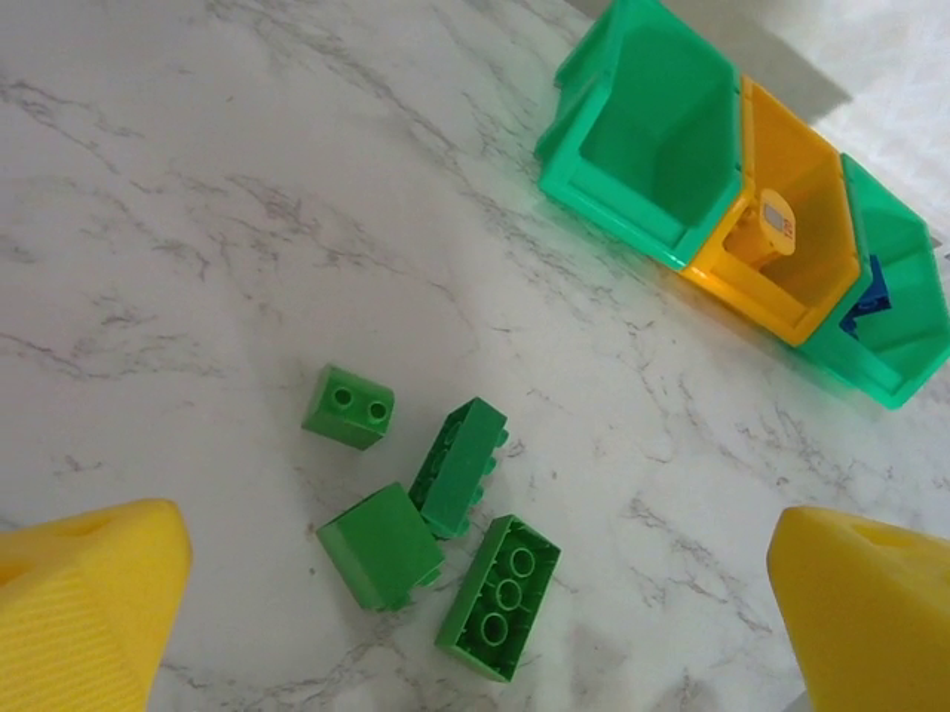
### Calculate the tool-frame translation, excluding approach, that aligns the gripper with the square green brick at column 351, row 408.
You'd move 55 millimetres left and 68 millimetres down.

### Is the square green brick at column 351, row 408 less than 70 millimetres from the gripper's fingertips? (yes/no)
no

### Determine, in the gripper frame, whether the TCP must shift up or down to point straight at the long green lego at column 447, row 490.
Move down.

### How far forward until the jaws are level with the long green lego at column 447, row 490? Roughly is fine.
About 121 millimetres.

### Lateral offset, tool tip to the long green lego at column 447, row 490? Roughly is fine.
14 millimetres left or so.

